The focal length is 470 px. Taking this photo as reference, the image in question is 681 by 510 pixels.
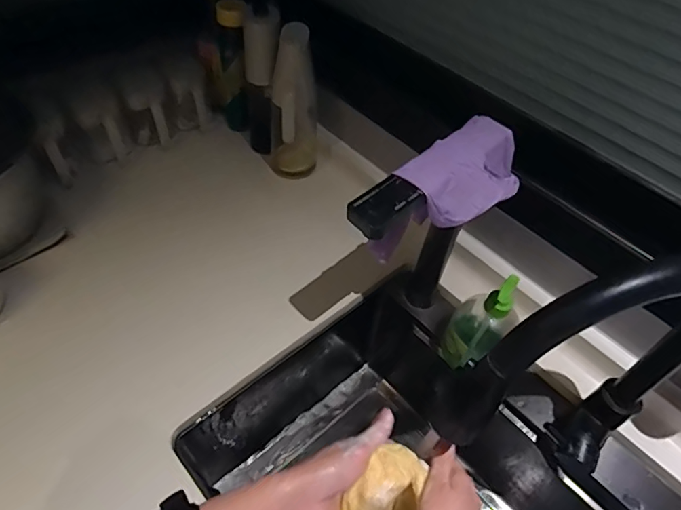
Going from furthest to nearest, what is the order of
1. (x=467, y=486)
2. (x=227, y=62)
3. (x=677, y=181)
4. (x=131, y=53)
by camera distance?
1. (x=131, y=53)
2. (x=227, y=62)
3. (x=677, y=181)
4. (x=467, y=486)

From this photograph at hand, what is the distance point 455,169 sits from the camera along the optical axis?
469 mm

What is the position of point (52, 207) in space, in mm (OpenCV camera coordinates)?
(-471, -77, 775)

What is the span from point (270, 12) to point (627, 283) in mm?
668

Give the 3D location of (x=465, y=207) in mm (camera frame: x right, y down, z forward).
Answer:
(126, -48, 478)

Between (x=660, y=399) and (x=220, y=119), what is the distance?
0.853 metres

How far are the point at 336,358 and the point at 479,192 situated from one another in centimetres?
43.3

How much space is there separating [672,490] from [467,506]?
32.5cm

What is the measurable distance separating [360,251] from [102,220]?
42.5 cm

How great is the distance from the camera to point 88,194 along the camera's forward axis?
31.45 inches

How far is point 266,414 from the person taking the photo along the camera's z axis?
28.53 inches

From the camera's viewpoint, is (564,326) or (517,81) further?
(517,81)

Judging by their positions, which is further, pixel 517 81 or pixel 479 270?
pixel 517 81

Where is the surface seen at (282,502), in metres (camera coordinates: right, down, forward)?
(-0.049, 0.210, 0.402)

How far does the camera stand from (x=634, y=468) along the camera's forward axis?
22.89 inches

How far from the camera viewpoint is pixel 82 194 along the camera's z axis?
798 mm

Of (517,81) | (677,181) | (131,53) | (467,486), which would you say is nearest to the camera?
(467,486)

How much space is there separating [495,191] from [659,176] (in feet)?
0.854

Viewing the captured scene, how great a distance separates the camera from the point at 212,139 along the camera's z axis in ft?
3.026

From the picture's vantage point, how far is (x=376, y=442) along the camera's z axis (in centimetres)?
45.1

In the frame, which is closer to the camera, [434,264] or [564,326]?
[564,326]

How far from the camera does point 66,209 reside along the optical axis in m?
0.782

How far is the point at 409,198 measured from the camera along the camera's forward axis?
17.68 inches
